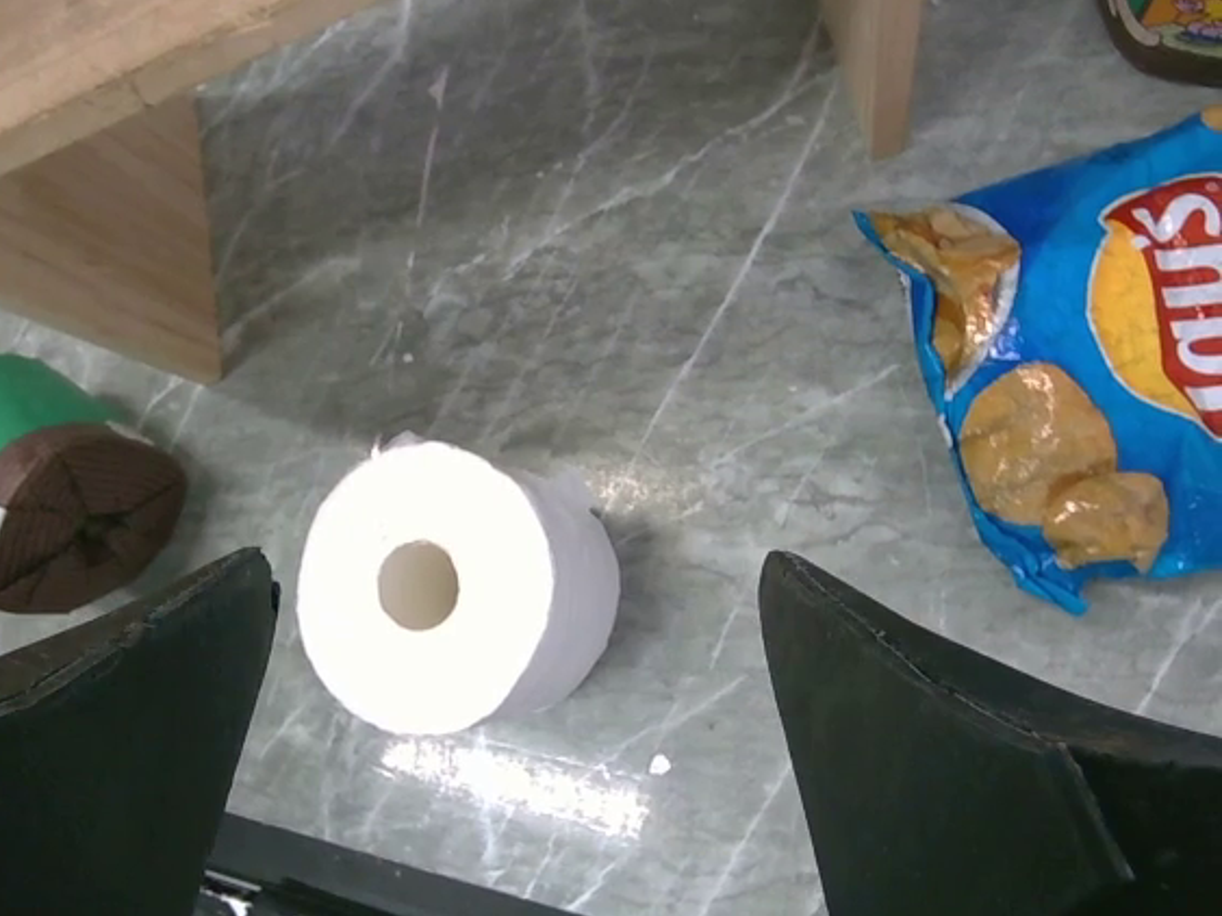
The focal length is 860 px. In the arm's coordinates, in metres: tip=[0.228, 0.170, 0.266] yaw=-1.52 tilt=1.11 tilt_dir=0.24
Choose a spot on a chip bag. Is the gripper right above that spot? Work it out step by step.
Chip bag: pixel (1073, 365)
Where the gripper would land: (737, 618)
Gap right in the picture ≈ 0.135 m
Gap up in the picture ≈ 0.090 m
Picture right, in the arm's axes = (cos(yaw), sin(yaw)) = (cos(-1.52), sin(-1.52)) = (0.051, -0.999)
Picture up, in the arm's axes = (-sin(yaw), cos(yaw)) = (0.999, 0.051)
Move = gap right · picture right + gap up · picture up = 0.135 · (0.051, -0.999) + 0.090 · (0.999, 0.051) = (0.097, -0.130) m
New position = tip + move = (0.228, 0.170) + (0.097, -0.130) = (0.325, 0.040) m
Distance to move = √(0.097² + (-0.130)²) = 0.162 m
Lined up (within 0.02 m)? 0.162 ≥ 0.02, so no
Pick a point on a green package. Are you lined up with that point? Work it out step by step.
Green package: pixel (24, 485)
Where the gripper would land: (737, 618)
Gap right in the picture ≈ -0.310 m
Gap up in the picture ≈ 0.059 m
Picture right, in the arm's axes = (cos(yaw), sin(yaw)) = (cos(-1.52), sin(-1.52)) = (0.051, -0.999)
Picture up, in the arm's axes = (-sin(yaw), cos(yaw)) = (0.999, 0.051)
Move = gap right · picture right + gap up · picture up = -0.310 · (0.051, -0.999) + 0.059 · (0.999, 0.051) = (0.043, 0.313) m
New position = tip + move = (0.228, 0.170) + (0.043, 0.313) = (0.271, 0.483) m
Distance to move = √(0.043² + 0.313²) = 0.316 m
Lined up (within 0.02 m)? 0.316 ≥ 0.02, so no
